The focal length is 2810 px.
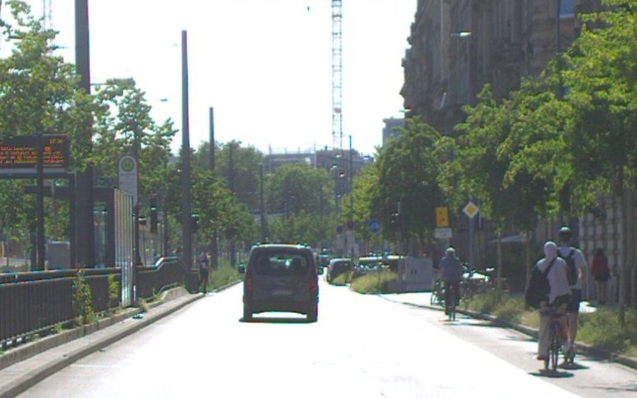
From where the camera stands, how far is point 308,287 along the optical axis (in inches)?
2577

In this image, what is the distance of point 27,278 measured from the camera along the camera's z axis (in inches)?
1376

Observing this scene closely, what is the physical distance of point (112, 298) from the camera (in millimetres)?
49962

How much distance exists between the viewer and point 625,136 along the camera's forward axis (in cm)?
5140

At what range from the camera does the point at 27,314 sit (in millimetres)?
34930

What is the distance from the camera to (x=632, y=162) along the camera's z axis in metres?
50.7

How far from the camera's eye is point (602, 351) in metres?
41.7

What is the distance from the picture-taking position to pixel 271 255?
65.5 meters
